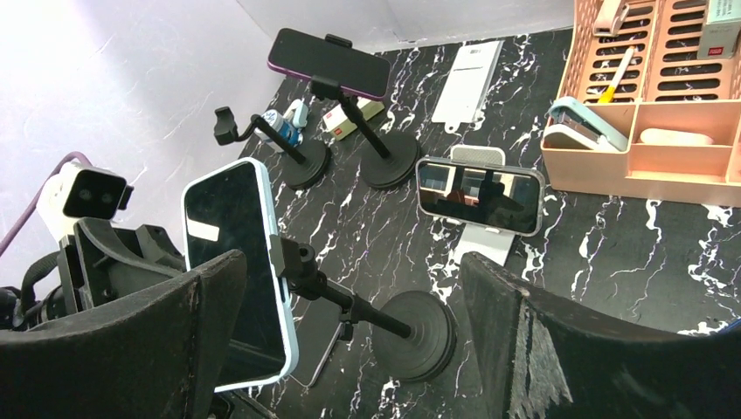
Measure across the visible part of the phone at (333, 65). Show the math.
True size: about 14.3 cm
Edge pixels: (273, 47), (387, 82)
Size in pixels = sqrt((387 - 273)^2 + (82 - 47)^2) = 119 px
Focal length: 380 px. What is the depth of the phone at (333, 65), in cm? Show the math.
Distance from the camera = focal length * true size / size in pixels = 380 * 14.3 / 119 = 45.7 cm
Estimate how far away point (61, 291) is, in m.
0.289
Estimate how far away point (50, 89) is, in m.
0.661
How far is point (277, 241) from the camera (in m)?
0.246
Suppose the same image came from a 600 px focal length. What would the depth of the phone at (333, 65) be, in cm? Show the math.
Distance from the camera = focal length * true size / size in pixels = 600 * 14.3 / 119 = 72.1 cm
